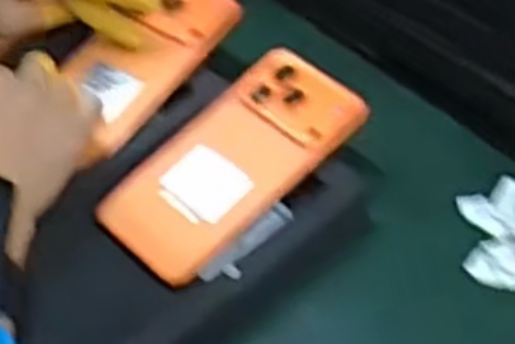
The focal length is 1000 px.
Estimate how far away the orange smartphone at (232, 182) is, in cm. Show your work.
Edges: (129, 253), (328, 74)
Physical size across the view ≈ 16.4 cm
Apparent size = √((328 - 129)² + (253 - 74)²) = 268 px
Distance = focal length × physical size / apparent size = 1000 × 16.4 / 268 = 61.2 cm
